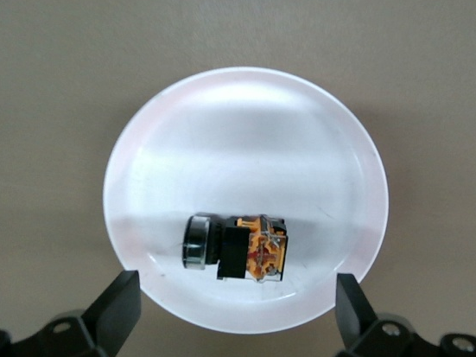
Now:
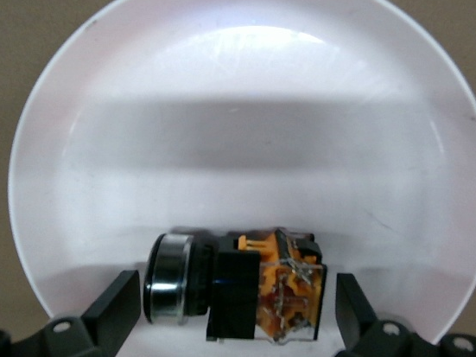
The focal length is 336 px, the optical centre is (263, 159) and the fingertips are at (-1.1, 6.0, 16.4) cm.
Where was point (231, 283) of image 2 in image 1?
[233, 245]
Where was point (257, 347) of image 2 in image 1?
[246, 284]
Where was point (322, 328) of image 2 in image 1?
[285, 274]
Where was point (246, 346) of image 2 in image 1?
[240, 282]
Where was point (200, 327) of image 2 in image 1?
[214, 271]
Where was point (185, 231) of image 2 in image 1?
[205, 214]
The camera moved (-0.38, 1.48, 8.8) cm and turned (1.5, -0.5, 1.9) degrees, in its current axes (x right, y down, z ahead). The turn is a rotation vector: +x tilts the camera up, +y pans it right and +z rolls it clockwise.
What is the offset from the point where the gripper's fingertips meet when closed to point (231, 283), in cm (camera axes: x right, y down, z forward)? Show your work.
In image 1: (233, 245)
Lens distortion: small
With the camera's turn undone = (233, 245) rotated by (-1.5, 0.5, -1.9) degrees = (239, 255)
Disparity in y = 255 - 283 = -28 px
Pixels from centre = 255 - 159 = 96 px
Depth = (focal length * move down - pixels from centre * move ahead) / disparity = (336 * 1.48 - 96 * 8.8) / (-28) = (497.28 - 844.8) / (-28) = -347.52 / (-28) = 12.4 cm
Right of the camera = (x - centre x) * depth / focal length = (231 - 263) * 12.4 / 336 = -1.2 cm
Down from the camera = (y - centre y) * depth / focal length = (283 - 159) * 12.4 / 336 = 4.6 cm
From the fingertips = (right, down, depth) - fingertips = (-1.2, 4.6, 12.4) - (-1.1, 6.0, 16.4) = (-0.1, -1.4, -4.0) cm
Would the fingertips close on that exact spot? no
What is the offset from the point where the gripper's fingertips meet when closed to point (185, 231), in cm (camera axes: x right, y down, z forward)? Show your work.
In image 1: (205, 214)
Lens distortion: small
With the camera's turn undone = (205, 214) rotated by (-1.5, 0.5, -1.9) degrees = (210, 225)
Disparity in x = 210 - 185 = 25 px
Pixels from centre = 210 - 263 = -53 px
Depth = (focal length * move right - pixels from centre * move ahead) / disparity = (336 * (-0.38) - (-53) * 8.8) / 25 = (-127.68 - (-466.4)) / 25 = 338.72 / 25 = 13.5 cm
Right of the camera = (x - centre x) * depth / focal length = (185 - 263) * 13.5 / 336 = -3.1 cm
Down from the camera = (y - centre y) * depth / focal length = (231 - 159) * 13.5 / 336 = 2.9 cm
From the fingertips = (right, down, depth) - fingertips = (-3.1, 2.9, 13.5) - (-1.1, 6.0, 16.4) = (-2.0, -3.1, -2.9) cm
Would the fingertips close on that exact spot? no
